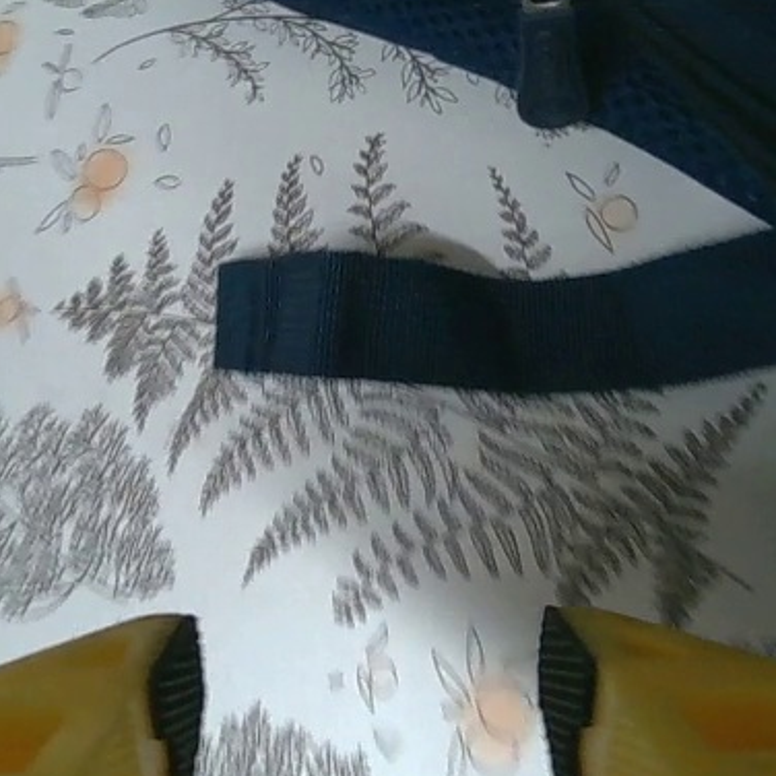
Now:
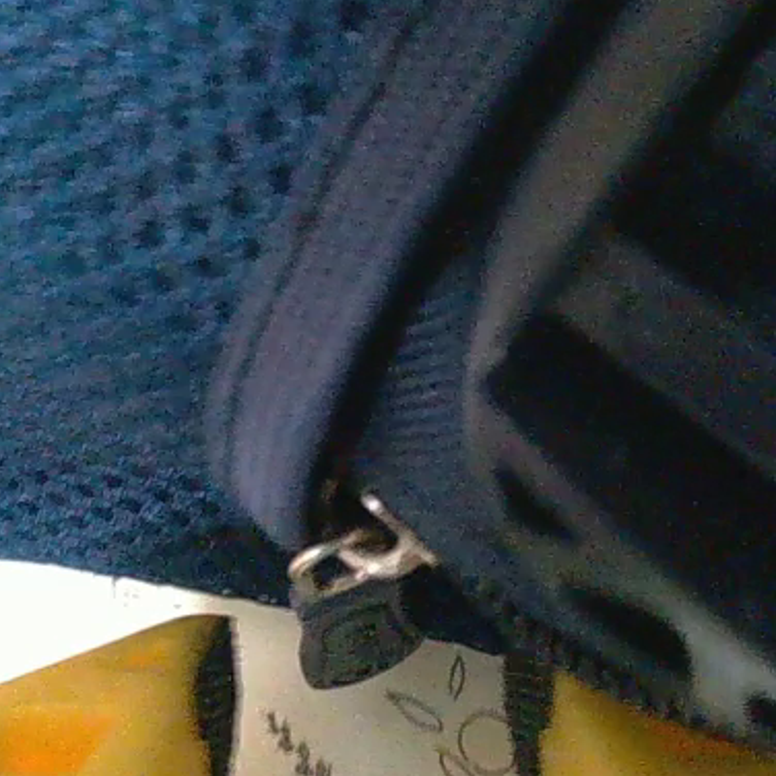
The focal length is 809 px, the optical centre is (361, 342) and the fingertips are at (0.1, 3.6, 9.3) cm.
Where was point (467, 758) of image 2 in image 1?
[603, 218]
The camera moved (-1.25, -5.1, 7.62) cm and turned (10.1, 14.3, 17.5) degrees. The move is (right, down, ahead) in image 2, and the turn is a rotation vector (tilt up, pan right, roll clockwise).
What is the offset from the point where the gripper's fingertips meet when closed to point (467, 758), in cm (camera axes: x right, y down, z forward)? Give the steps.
In image 1: (603, 218)
Lens distortion: small
With the camera's turn undone = (603, 218) rotated by (-10.1, -14.3, -17.5) degrees = (370, 329)
Disparity in y = 329 - 758 = -429 px
Pixels from centre = 329 - 342 = -13 px
Depth = (focal length * move down - pixels from centre * move ahead) / disparity = (809 * (-5.1) - (-13) * 7.62) / (-429) = (-4125.9 - (-99.06)) / (-429) = -4026.84 / (-429) = 9.4 cm
Right of the camera = (x - centre x) * depth / focal length = (467 - 361) * 9.4 / 809 = 1.2 cm
Down from the camera = (y - centre y) * depth / focal length = (758 - 342) * 9.4 / 809 = 4.8 cm
From the fingertips = (right, down, depth) - fingertips = (1.2, 4.8, 9.4) - (0.1, 3.6, 9.3) = (1.1, 1.2, 0.1) cm
Between the fingers? maybe
